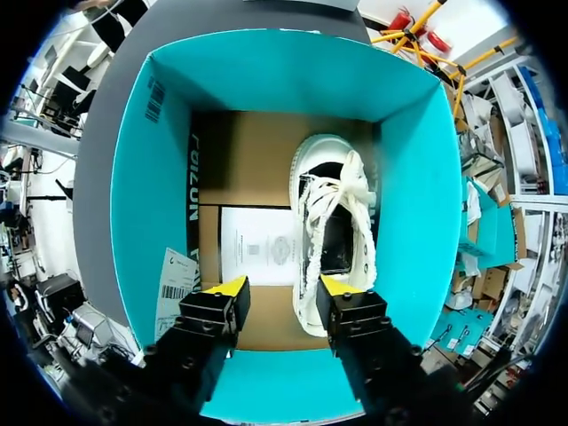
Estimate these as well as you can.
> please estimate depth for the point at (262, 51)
approx. 0.113 meters
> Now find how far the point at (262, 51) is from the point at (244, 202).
approx. 0.186 meters
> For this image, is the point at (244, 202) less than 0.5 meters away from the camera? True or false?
true
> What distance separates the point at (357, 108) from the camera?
approx. 0.210 meters
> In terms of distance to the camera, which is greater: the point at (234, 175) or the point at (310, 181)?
the point at (234, 175)
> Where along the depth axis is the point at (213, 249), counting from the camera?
approx. 0.250 meters
